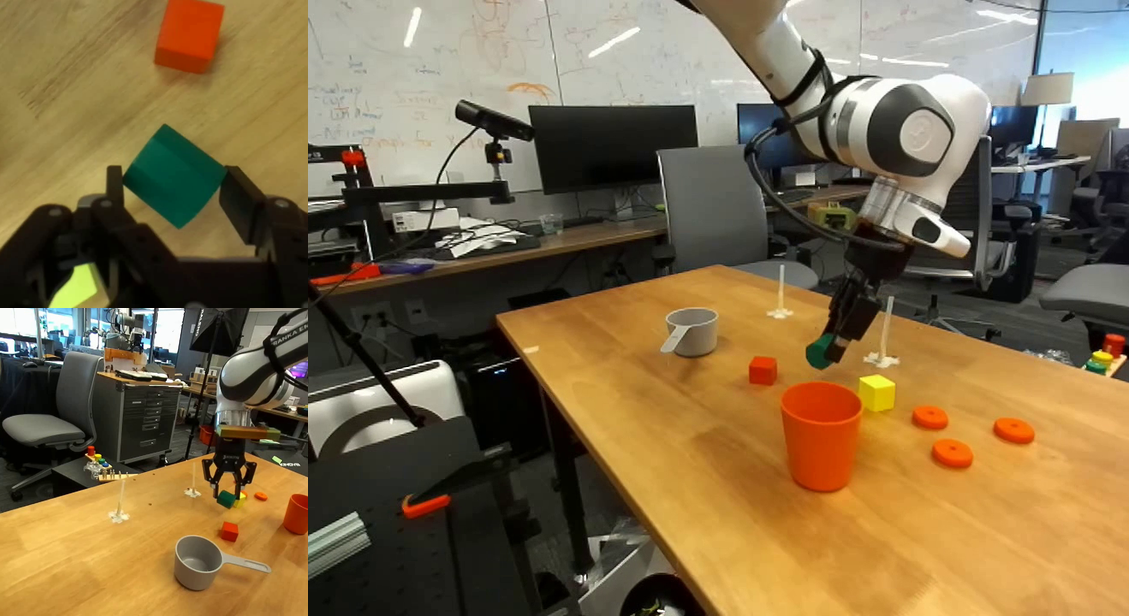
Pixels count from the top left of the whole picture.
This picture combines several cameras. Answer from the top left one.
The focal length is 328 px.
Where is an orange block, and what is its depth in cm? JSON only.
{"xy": [189, 33], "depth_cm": 18.5}
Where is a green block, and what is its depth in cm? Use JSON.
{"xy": [176, 180], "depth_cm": 15.9}
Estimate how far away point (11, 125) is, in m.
0.22
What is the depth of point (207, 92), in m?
0.21
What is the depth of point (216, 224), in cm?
20.5
